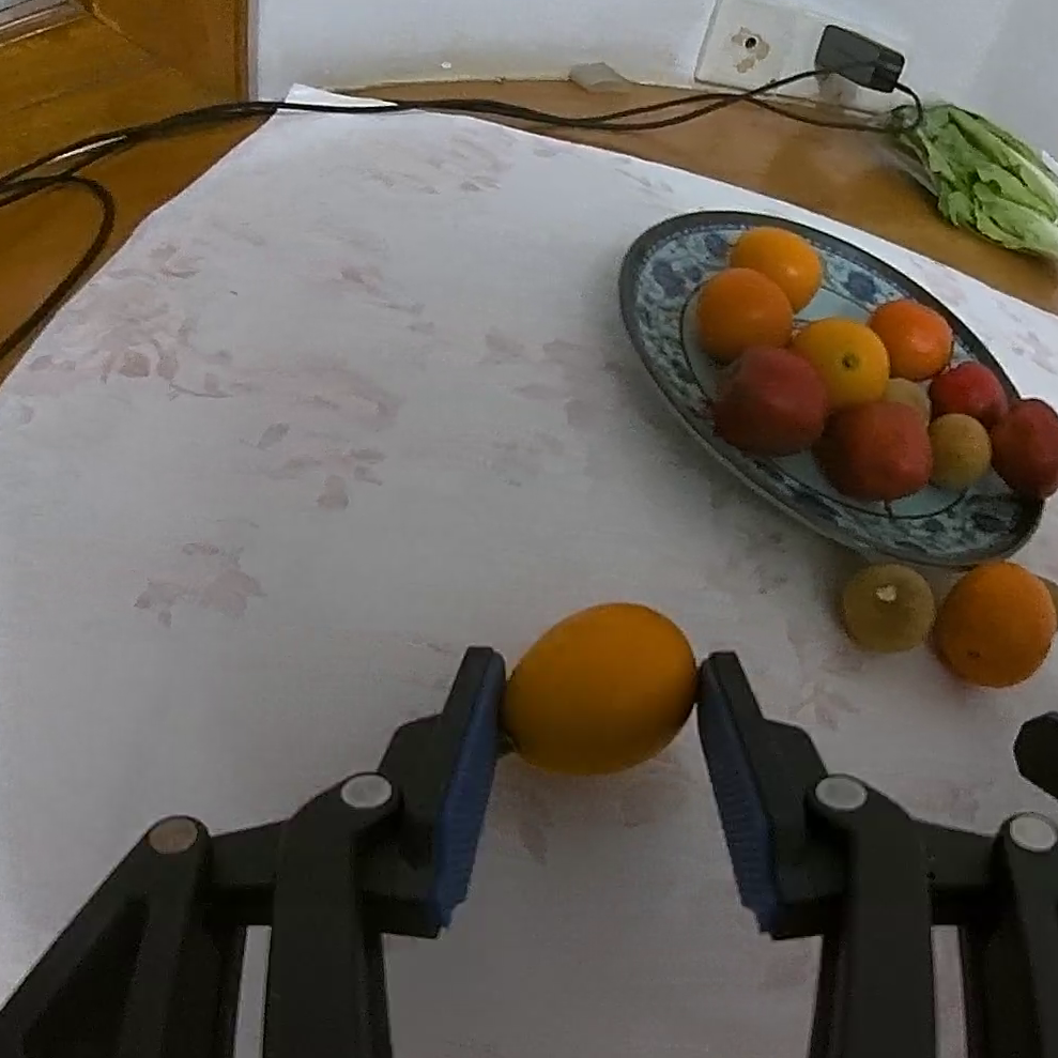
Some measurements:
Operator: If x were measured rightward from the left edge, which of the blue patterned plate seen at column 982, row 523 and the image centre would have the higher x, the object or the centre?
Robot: The object.
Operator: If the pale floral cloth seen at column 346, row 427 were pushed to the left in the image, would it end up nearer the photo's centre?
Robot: No.
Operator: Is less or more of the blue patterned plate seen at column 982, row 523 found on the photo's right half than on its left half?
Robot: More.
